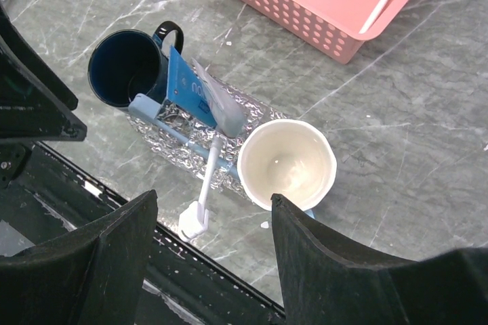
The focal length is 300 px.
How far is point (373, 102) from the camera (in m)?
0.35
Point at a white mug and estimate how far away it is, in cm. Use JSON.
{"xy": [287, 159], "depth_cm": 30.8}
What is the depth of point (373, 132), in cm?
35.1
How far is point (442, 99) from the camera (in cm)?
34.0
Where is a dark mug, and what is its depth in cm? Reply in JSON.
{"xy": [129, 61], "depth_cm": 37.6}
